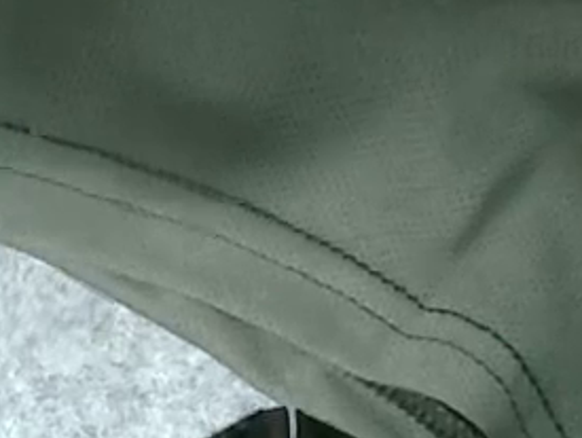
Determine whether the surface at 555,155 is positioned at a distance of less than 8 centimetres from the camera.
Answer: no
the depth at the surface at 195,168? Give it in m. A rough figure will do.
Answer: 0.15
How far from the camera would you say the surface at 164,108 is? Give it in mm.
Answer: 143
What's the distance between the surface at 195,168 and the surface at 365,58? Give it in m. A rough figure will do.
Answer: 0.03
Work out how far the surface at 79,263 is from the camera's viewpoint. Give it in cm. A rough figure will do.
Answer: 16
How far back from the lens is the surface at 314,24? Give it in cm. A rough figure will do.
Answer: 14
